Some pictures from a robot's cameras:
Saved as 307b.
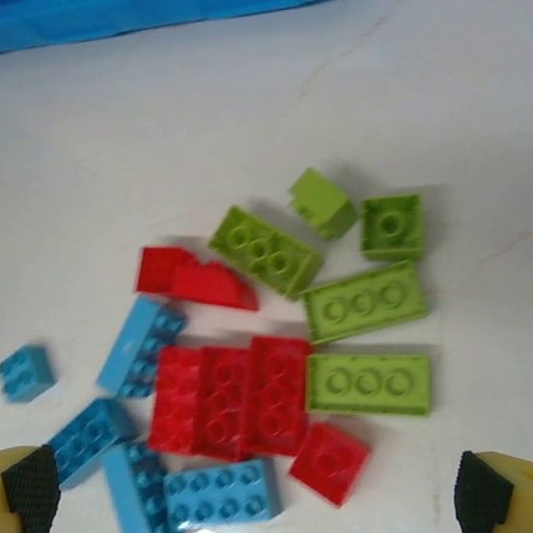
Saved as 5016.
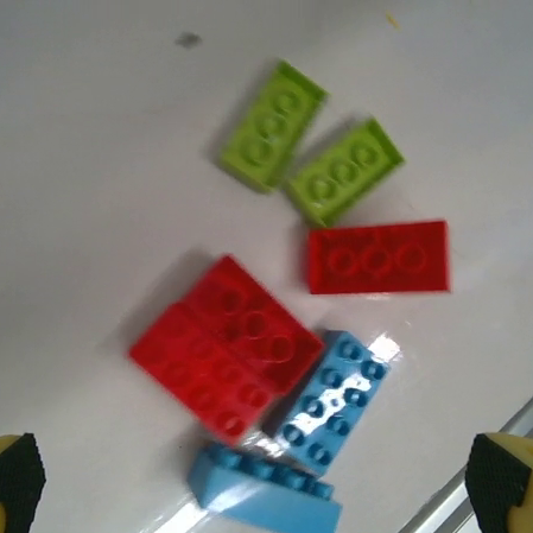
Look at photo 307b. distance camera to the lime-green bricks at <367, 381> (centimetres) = 26
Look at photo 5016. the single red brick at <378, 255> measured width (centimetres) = 3
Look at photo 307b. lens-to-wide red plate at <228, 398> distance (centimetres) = 28
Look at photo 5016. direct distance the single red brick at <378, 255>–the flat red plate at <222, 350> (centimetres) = 9
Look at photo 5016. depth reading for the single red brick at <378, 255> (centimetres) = 22
